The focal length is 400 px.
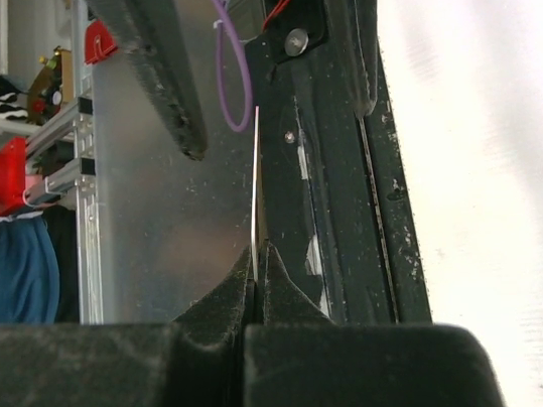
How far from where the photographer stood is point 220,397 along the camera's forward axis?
0.055m

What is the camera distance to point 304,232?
0.402 metres

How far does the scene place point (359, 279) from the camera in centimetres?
36.1

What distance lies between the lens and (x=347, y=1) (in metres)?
0.095

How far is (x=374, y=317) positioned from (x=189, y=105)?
0.294 meters

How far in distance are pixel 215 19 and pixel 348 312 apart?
39.6cm

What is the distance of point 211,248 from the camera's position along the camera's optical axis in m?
0.493

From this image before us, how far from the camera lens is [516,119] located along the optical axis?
0.284m

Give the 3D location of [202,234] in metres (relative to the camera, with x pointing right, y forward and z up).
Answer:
(-0.087, 0.504, -0.039)

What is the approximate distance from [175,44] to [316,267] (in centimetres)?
30.8

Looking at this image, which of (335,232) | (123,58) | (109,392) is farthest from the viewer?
(123,58)

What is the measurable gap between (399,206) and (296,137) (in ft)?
0.436

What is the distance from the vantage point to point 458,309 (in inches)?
11.92

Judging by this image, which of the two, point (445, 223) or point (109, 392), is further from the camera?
point (445, 223)

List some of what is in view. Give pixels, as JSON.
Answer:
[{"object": "card", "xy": [256, 178]}]

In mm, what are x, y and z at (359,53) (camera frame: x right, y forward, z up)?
(23, 102, 39)

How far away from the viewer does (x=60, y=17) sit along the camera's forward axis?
2453 mm

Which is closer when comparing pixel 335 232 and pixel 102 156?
pixel 335 232
